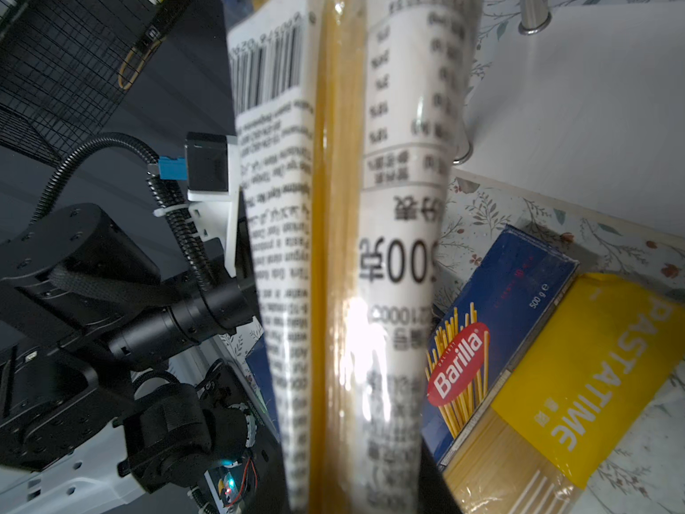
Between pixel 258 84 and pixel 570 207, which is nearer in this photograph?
pixel 258 84

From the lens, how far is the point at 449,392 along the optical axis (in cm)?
26.9

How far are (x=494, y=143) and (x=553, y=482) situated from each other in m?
0.278

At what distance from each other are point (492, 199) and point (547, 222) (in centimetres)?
6.2

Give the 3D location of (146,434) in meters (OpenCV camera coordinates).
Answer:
(-0.194, 0.164, 0.309)

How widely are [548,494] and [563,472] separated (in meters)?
0.019

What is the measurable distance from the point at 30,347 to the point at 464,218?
1.334 feet

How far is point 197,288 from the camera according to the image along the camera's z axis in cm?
23.4

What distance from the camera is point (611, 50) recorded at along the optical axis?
0.263 meters

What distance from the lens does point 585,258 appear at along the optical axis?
0.279m

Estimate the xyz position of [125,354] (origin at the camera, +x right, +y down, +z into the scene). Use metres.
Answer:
(-0.159, 0.067, 0.228)

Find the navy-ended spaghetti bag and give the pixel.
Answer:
(340,221)

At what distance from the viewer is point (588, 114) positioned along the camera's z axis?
0.842 ft

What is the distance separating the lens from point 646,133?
229 millimetres

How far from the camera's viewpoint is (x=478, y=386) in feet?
0.857

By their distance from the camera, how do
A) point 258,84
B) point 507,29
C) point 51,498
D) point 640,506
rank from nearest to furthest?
point 258,84 < point 640,506 < point 51,498 < point 507,29

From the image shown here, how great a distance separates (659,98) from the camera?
23.1cm

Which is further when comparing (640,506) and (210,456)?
(210,456)
